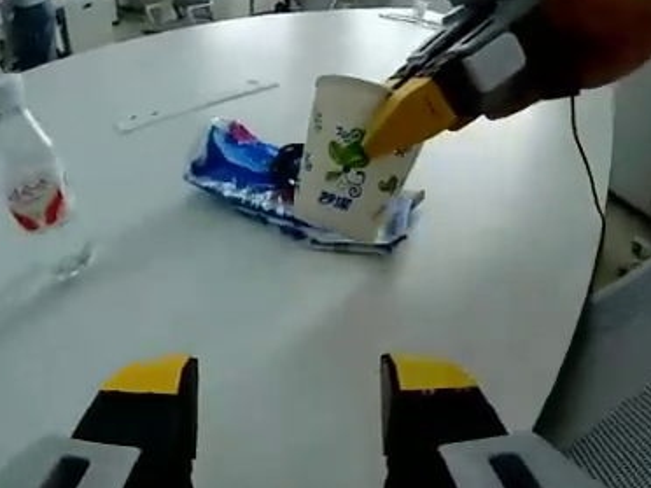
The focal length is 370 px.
I'd like the distance from the camera to the spot at pixel (515, 345).
The spot at pixel (515, 345) is at a depth of 265 mm.
camera to the spot at pixel (413, 347) distance pls
The range from the camera to the spot at pixel (413, 347) is 261 mm.
Depth of the white printed paper cup at (352, 160) from the viewer?
From the lens, the white printed paper cup at (352, 160) is about 184 mm away.
how far away is the spot at pixel (459, 13) from the camera in this shot
Along the camera's viewing axis, the spot at pixel (459, 13) is 194 mm out.
Which sits in front relative to the camera, the spot at pixel (296, 86) or the spot at pixel (91, 4)?
For the spot at pixel (296, 86) versus the spot at pixel (91, 4), closer to the camera is the spot at pixel (296, 86).
What depth would a depth sensor at the camera report for the spot at pixel (156, 128)?
The spot at pixel (156, 128) lies at roughly 458 mm from the camera.
Could you estimate how far the spot at pixel (499, 202) is from the camera?
Relative to the camera, the spot at pixel (499, 202) sits at a depth of 408 mm.
